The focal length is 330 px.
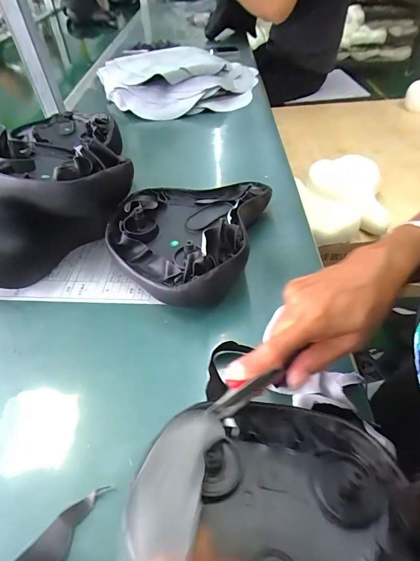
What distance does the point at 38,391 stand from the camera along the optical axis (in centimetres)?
32.7

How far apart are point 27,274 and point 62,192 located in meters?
0.12

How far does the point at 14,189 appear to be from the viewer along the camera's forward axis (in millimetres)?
362

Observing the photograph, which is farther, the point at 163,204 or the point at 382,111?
the point at 382,111

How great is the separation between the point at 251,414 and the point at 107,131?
0.55 meters

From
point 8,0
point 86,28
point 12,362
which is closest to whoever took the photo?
point 12,362

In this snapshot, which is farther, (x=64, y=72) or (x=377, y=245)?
(x=64, y=72)

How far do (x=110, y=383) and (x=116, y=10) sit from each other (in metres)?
1.82

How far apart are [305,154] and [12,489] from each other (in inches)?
46.04

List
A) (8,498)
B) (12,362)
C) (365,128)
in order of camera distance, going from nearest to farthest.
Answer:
(8,498), (12,362), (365,128)

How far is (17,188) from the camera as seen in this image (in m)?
0.36

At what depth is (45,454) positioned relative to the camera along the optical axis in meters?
0.29

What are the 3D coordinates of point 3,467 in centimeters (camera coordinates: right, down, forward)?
(-17.9, 16.2, 28.4)

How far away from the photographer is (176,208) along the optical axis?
0.44 metres

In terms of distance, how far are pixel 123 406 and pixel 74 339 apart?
0.10m

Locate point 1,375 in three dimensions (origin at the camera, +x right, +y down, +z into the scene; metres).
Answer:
(-0.216, 0.098, 0.341)

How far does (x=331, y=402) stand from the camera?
284mm

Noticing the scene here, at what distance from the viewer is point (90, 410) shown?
1.034 feet

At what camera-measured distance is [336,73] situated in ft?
4.99

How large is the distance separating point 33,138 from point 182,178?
41.6 centimetres

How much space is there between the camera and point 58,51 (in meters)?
2.00

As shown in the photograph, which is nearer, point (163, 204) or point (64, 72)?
point (163, 204)

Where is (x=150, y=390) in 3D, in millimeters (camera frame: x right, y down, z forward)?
(-60, 112, 334)
